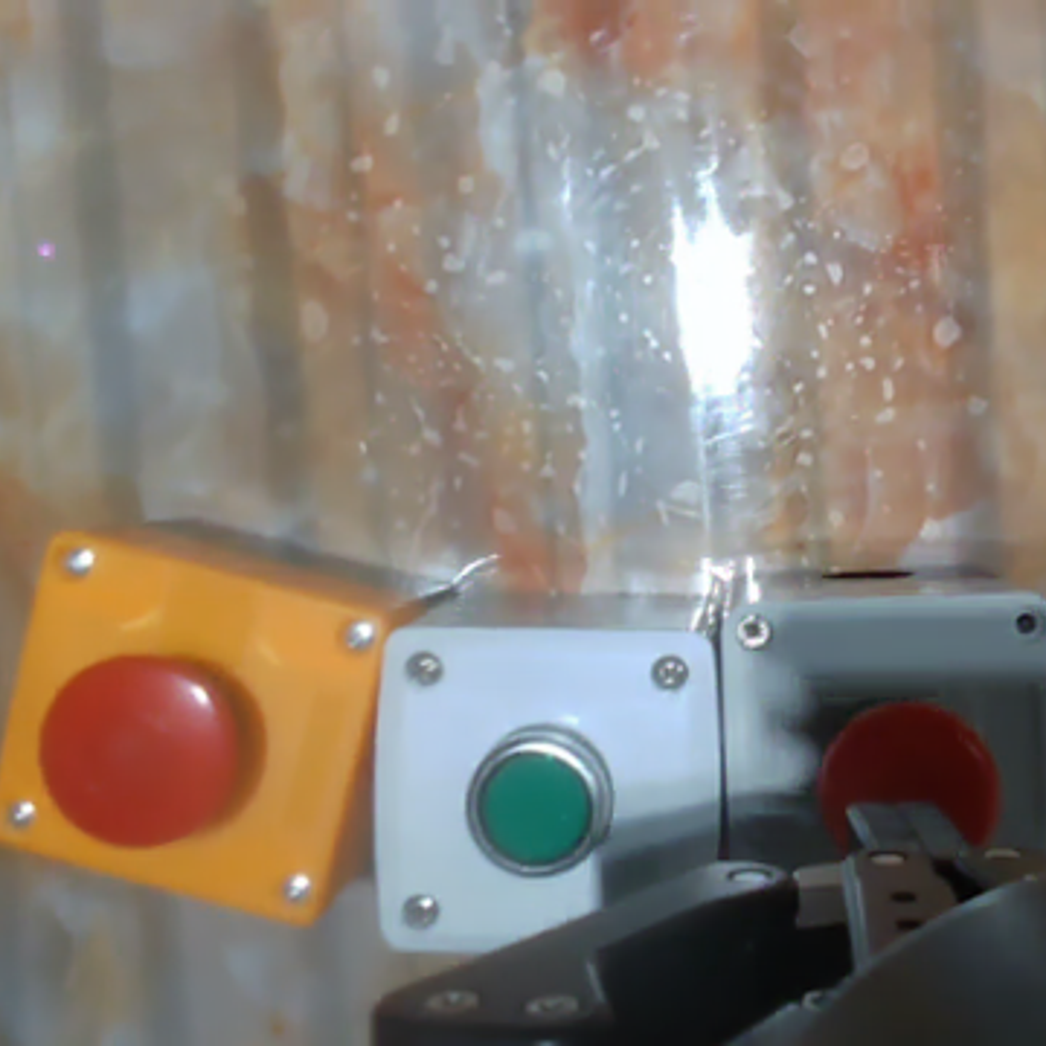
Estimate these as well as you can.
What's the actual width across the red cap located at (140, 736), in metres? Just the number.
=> 0.039
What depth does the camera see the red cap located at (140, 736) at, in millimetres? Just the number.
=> 270
